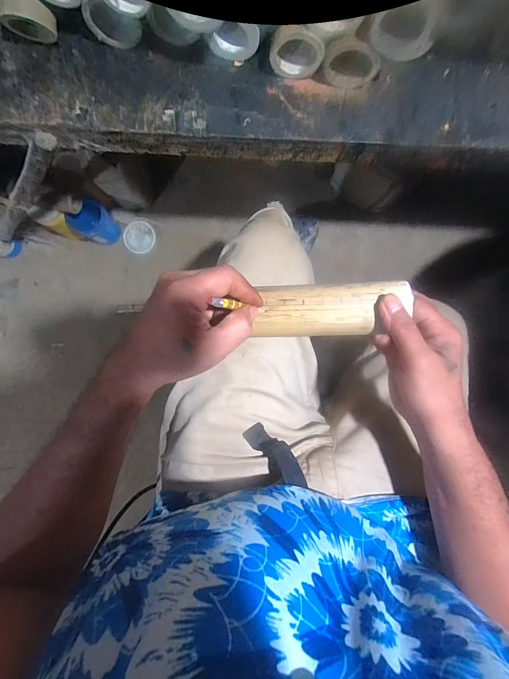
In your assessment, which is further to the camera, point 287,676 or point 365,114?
point 365,114

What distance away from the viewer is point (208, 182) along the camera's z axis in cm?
84.4

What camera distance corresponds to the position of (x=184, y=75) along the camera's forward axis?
34.3 centimetres

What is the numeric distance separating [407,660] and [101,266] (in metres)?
0.941

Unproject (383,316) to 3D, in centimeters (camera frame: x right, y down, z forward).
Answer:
(11.4, -2.0, 27.5)

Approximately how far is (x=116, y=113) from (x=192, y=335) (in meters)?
0.292

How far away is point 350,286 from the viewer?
0.964 feet

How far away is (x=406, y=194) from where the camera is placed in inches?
31.43

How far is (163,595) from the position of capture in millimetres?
171

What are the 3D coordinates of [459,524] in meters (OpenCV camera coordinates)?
(0.182, 0.164, 0.276)

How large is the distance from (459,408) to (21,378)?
1064mm

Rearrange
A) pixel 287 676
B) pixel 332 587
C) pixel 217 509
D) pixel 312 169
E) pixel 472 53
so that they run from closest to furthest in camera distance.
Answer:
pixel 287 676
pixel 332 587
pixel 217 509
pixel 472 53
pixel 312 169

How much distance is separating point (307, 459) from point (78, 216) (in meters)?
0.754

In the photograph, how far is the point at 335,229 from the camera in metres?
0.845

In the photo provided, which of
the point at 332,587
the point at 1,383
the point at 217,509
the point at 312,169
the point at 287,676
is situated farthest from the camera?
the point at 1,383

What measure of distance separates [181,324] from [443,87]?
39.3cm

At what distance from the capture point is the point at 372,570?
0.244 metres

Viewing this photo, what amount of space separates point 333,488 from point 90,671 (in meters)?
0.240

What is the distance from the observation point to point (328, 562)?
0.772 feet

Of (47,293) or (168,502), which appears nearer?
(168,502)

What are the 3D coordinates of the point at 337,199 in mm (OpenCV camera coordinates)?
(220, -370, 823)

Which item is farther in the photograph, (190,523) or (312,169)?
(312,169)

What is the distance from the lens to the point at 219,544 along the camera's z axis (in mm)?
214
